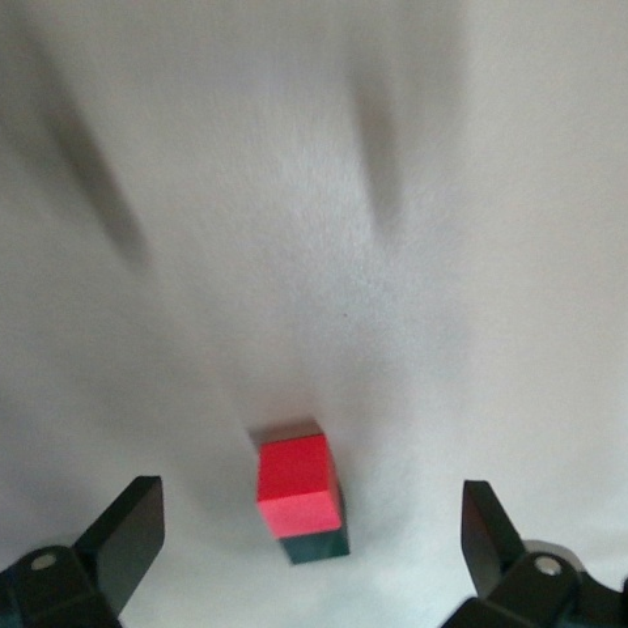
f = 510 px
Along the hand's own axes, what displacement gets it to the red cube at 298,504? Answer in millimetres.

12 millimetres to the left, then 31 millimetres down, then 72 millimetres forward.

